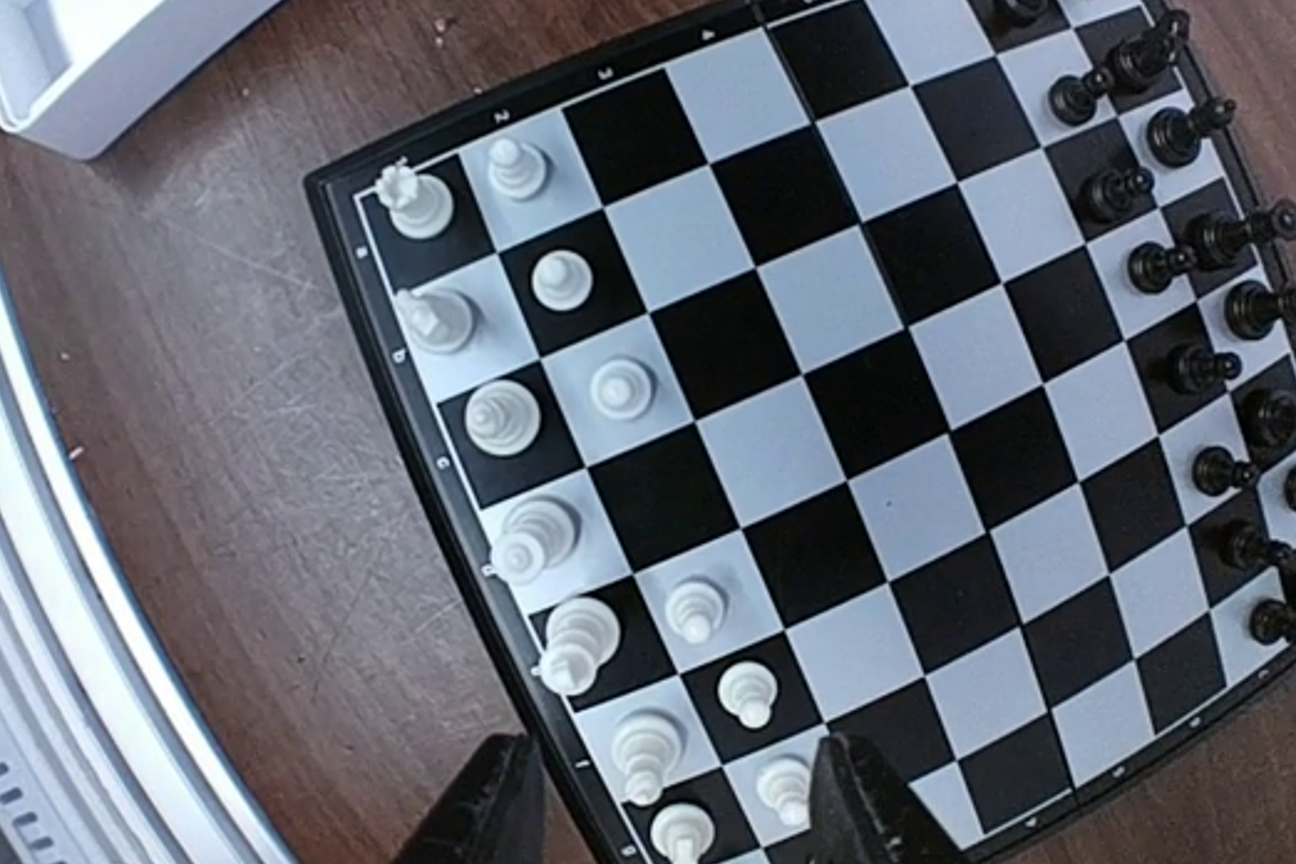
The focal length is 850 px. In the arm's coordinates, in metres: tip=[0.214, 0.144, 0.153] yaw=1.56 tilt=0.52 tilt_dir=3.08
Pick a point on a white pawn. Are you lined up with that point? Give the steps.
White pawn: at (746, 688)
Where the gripper would land: (661, 583)
Offset right in the picture ≈ 0.022 m
Offset up in the picture ≈ -0.028 m
Picture right, in the arm's axes = (cos(yaw), sin(yaw)) = (cos(1.56), sin(1.56)) = (0.011, 1.000)
Picture up, in the arm's axes = (-sin(yaw), cos(yaw)) = (-1.000, 0.011)
Move = offset right * picture right + offset up * picture up = 0.022 * (0.011, 1.000) + (-0.028) * (-1.000, 0.011) = (0.028, 0.022) m
New position = tip + move = (0.214, 0.144) + (0.028, 0.022) = (0.242, 0.166) m
Distance to move = sqrt(0.028^2 + 0.022^2) = 0.036 m
Lined up (within 0.02 m)? 0.036 >= 0.02, so no
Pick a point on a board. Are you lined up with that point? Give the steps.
Board: at (917, 440)
Where the gripper would land: (661, 583)
Offset right in the picture ≈ 0.072 m
Offset up in the picture ≈ 0.038 m
Picture right, in the arm's axes = (cos(yaw), sin(yaw)) = (cos(1.56), sin(1.56)) = (0.011, 1.000)
Picture up, in the arm's axes = (-sin(yaw), cos(yaw)) = (-1.000, 0.011)
Move = offset right * picture right + offset up * picture up = 0.072 * (0.011, 1.000) + 0.038 * (-1.000, 0.011) = (-0.037, 0.072) m
New position = tip + move = (0.214, 0.144) + (-0.037, 0.072) = (0.177, 0.216) m
Distance to move = sqrt((-0.037)^2 + 0.072^2) = 0.081 m
Lined up (within 0.02 m)? 0.081 >= 0.02, so no
